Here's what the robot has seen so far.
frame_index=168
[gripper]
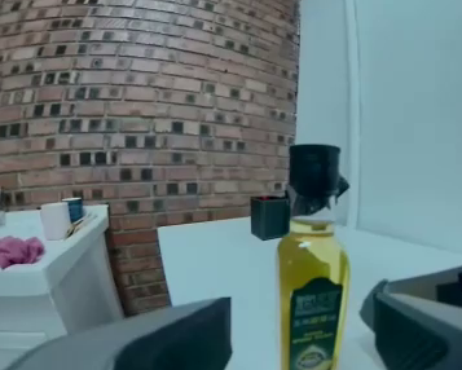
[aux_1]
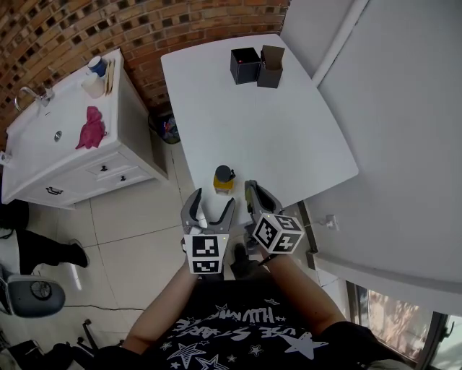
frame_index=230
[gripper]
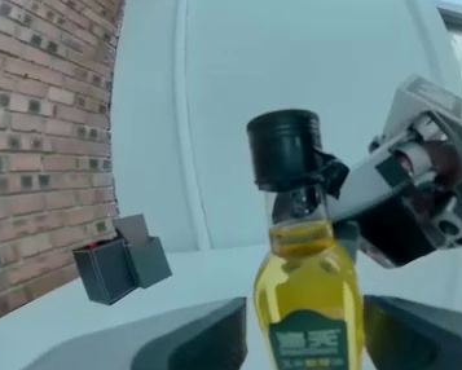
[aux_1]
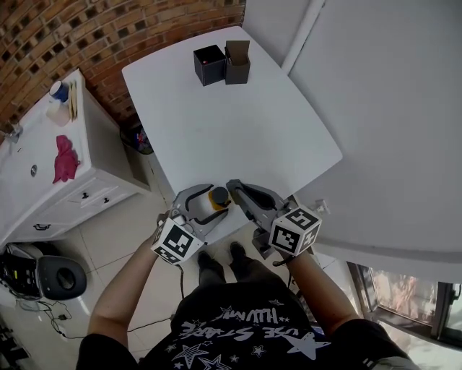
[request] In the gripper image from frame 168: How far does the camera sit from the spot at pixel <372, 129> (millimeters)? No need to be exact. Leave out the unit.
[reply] 543
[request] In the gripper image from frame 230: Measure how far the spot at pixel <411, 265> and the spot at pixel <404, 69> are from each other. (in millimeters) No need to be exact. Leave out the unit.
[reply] 644
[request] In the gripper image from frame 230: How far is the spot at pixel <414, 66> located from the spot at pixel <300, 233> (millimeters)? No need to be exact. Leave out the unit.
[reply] 786
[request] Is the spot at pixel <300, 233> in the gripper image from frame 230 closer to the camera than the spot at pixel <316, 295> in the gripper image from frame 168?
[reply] Yes.
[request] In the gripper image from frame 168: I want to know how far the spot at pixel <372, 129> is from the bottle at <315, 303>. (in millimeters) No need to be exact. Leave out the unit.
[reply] 677
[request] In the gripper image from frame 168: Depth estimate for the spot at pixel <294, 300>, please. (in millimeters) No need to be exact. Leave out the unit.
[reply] 98
